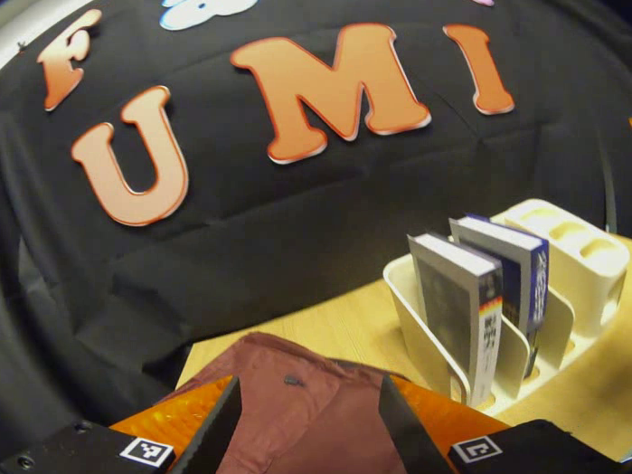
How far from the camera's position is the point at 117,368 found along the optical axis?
1.681 ft

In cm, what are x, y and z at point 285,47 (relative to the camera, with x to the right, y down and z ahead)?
(-5.7, -45.1, 48.0)

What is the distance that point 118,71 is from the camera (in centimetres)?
44.0

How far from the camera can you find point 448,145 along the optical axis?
62.5cm

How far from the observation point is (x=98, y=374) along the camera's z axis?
48.5 cm

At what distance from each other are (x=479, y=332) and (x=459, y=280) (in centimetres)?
6.7

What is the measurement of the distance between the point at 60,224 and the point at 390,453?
2.837 feet

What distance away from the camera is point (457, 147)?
634 millimetres

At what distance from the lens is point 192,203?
0.574 meters

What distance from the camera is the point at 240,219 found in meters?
0.607

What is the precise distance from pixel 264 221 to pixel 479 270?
1.541 ft

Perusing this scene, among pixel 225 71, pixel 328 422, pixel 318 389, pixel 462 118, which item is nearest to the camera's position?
pixel 328 422

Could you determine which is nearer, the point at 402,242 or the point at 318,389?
the point at 318,389

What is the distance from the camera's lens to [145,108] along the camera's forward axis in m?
0.483

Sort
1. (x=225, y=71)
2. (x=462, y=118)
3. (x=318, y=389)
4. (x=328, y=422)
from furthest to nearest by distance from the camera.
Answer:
(x=462, y=118), (x=225, y=71), (x=318, y=389), (x=328, y=422)

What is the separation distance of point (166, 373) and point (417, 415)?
2.425ft

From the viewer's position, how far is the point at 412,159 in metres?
0.623

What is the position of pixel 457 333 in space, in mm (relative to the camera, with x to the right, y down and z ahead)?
(176, 131, 306)

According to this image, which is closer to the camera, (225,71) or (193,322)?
(225,71)

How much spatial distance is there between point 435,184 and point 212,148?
52.0 cm

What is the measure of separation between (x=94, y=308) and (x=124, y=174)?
0.396 metres

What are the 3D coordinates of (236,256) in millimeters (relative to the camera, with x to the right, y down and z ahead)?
(-181, 49, 638)

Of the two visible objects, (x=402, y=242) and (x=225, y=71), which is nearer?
(x=225, y=71)
